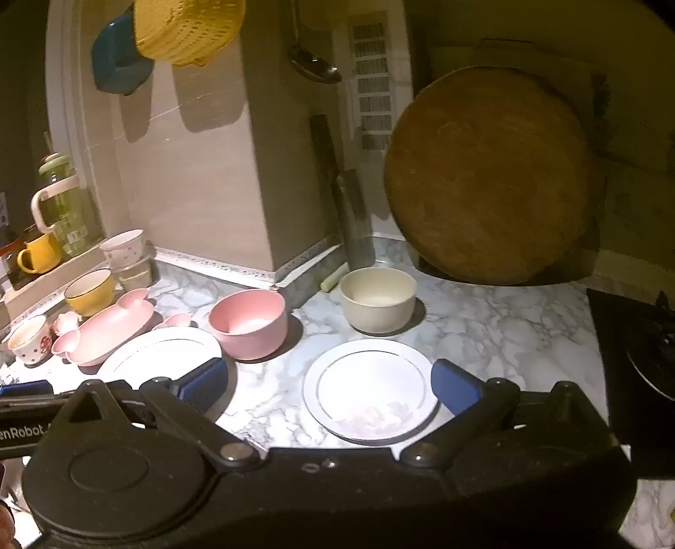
How far from the camera would you say the spot at pixel (x=87, y=138) is? (Unit: mm) Tell me briefly.
516 millimetres or so.

What is the depth value of the spot at pixel (x=454, y=376)? (Unit: mm) Answer in a sentence.
It's about 108 millimetres away.

Tell me which of the spot at pixel (x=554, y=352) and the spot at pixel (x=279, y=440) is more distant from the lens. Answer in a sentence.
The spot at pixel (x=554, y=352) is further away.

